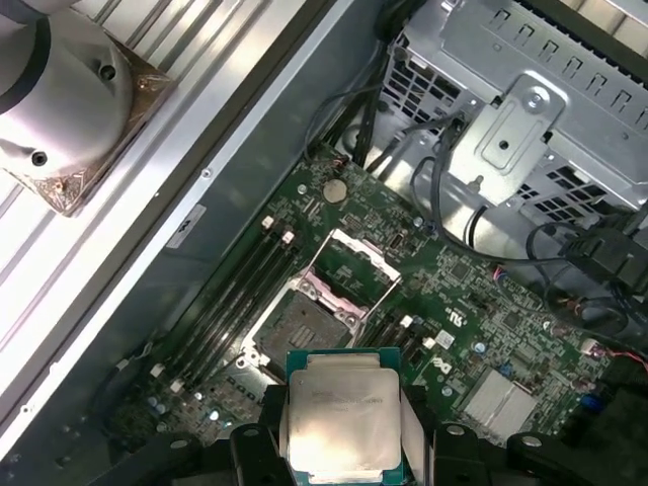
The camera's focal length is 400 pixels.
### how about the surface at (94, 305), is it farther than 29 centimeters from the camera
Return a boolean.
False

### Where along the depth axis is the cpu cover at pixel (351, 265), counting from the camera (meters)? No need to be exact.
0.33 meters.

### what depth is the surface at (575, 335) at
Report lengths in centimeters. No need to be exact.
33 centimeters.

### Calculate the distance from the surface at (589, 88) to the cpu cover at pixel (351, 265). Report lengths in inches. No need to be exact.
8 inches.

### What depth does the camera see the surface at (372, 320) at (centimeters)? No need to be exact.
33 centimeters.

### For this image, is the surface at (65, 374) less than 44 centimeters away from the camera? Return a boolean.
True

